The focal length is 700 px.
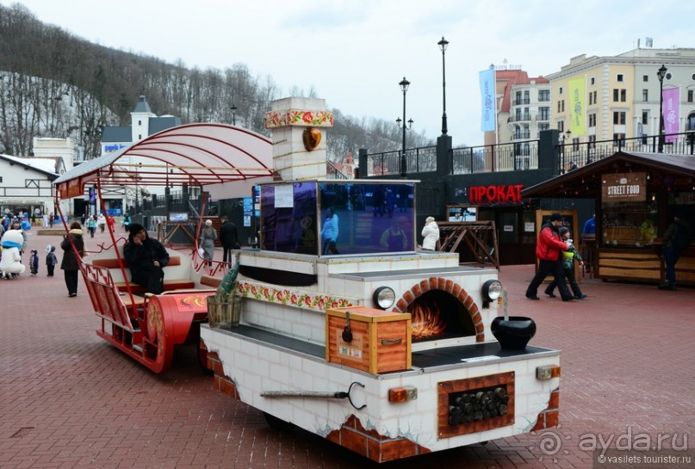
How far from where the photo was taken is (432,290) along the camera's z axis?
5.95m

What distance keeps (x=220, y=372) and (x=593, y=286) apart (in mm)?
13208

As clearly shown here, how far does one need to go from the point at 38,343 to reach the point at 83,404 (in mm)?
4070

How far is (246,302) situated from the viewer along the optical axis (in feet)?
23.1

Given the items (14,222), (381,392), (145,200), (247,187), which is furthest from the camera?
(145,200)

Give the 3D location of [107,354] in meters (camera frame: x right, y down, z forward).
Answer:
(-3.42, 1.72, 10.02)

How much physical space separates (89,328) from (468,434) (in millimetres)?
9289

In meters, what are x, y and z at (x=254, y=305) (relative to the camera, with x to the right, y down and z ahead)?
(-0.92, 0.70, 6.93)

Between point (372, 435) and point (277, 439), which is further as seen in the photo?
point (277, 439)

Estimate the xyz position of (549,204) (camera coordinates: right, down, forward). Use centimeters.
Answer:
(687, -102, 2386)

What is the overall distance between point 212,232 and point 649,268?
40.4 feet

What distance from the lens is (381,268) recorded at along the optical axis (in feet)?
20.6

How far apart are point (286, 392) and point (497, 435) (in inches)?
65.3

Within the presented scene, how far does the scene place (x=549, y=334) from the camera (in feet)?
36.6

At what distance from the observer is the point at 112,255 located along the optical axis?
36.8 feet

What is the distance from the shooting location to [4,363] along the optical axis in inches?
374

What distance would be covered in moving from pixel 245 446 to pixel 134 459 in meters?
0.90

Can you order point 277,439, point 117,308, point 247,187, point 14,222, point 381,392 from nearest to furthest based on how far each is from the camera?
point 381,392
point 277,439
point 117,308
point 247,187
point 14,222

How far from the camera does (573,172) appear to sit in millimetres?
17625

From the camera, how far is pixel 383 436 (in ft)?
15.2

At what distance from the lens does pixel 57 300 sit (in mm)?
16578

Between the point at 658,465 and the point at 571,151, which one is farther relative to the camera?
the point at 571,151

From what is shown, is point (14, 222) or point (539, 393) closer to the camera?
point (539, 393)
